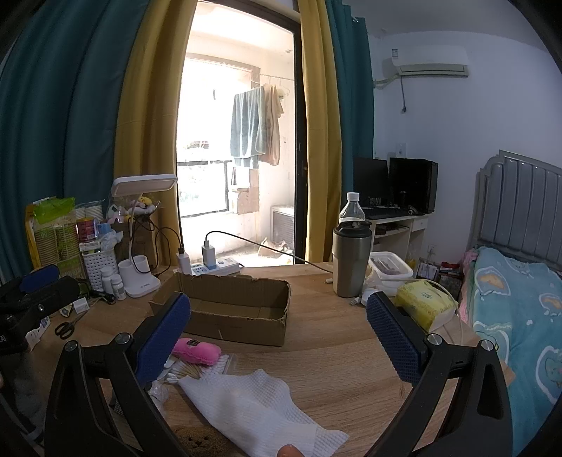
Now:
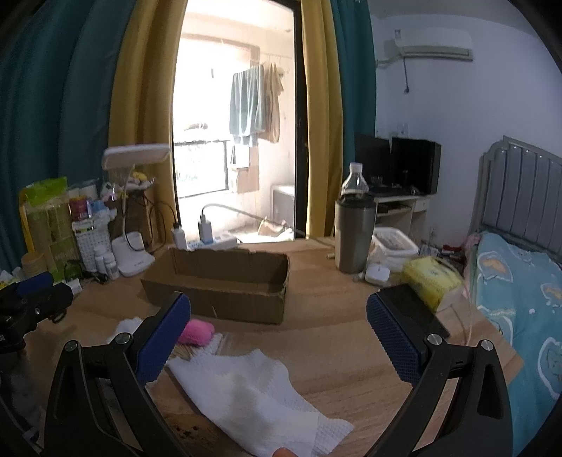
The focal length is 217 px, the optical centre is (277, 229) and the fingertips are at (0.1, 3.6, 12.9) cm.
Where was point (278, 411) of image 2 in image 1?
[280, 423]
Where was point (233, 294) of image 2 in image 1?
[237, 318]
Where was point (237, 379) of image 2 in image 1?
[242, 395]
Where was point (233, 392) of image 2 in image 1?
[238, 406]
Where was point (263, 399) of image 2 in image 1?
[266, 412]
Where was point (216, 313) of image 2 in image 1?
[222, 336]
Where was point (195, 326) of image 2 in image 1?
[203, 348]
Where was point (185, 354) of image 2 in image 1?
[195, 373]
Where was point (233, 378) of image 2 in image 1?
[238, 394]
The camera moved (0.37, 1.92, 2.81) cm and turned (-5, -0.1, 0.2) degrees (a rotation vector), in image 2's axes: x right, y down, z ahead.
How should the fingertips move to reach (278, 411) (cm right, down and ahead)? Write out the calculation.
Match in image 1: (280, 423)
Lens distortion: too large to triangulate
Depth by eye ≈ 16.8 cm
Right of the camera ≈ 0.1 cm
Down from the camera ≈ 19.1 cm
Offset = (right, down, depth) - fingertips = (0.1, 19.1, 16.8) - (0.1, 3.6, 12.9) = (0.0, 15.5, 3.9) cm
Between the fingers? no
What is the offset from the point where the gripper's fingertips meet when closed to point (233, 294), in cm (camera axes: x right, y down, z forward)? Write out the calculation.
Match in image 1: (237, 318)
Lens distortion: small
Without the rotation = (237, 318) rotated by (5, 0.1, -0.2) degrees = (239, 297)
Parallax in x = 239 - 233 = 6 px, too small to triangulate
Depth by eye ≈ 29.7 cm
Right of the camera ≈ -6.3 cm
Down from the camera ≈ 9.2 cm
Offset = (right, down, depth) - fingertips = (-6.3, 9.2, 29.7) - (0.1, 3.6, 12.9) = (-6.4, 5.6, 16.8) cm
Between the fingers? no
